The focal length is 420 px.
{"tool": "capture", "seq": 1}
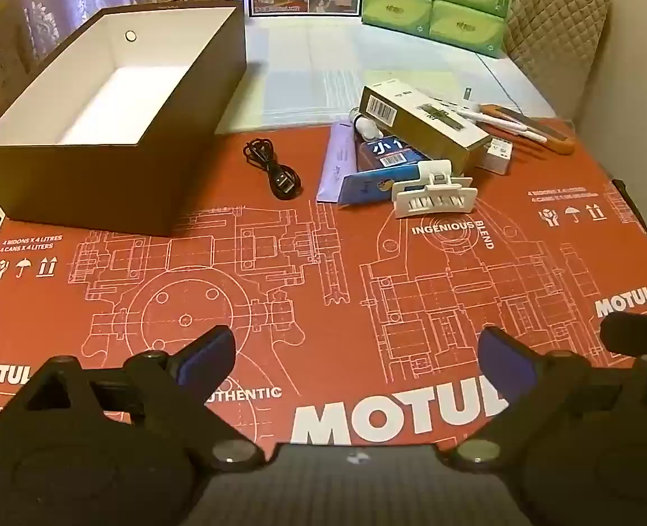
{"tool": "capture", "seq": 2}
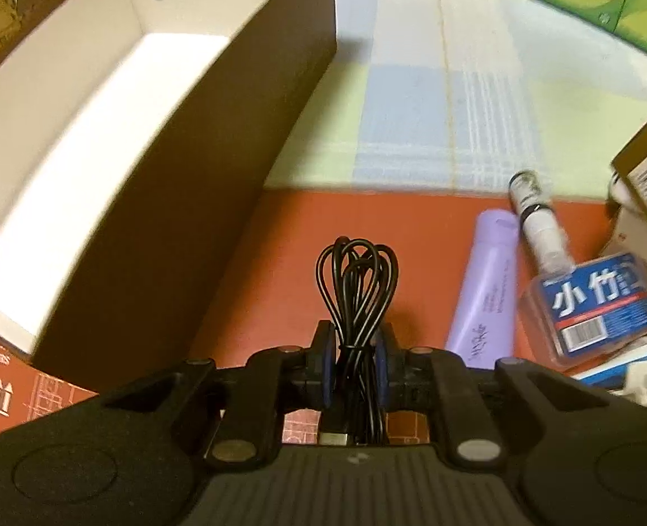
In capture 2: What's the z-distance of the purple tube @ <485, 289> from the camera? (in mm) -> 221 mm
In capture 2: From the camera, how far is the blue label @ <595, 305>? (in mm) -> 196 mm
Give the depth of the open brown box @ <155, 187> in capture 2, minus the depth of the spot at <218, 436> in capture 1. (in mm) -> 104 mm
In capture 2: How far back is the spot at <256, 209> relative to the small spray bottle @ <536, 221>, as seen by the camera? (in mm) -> 64 mm
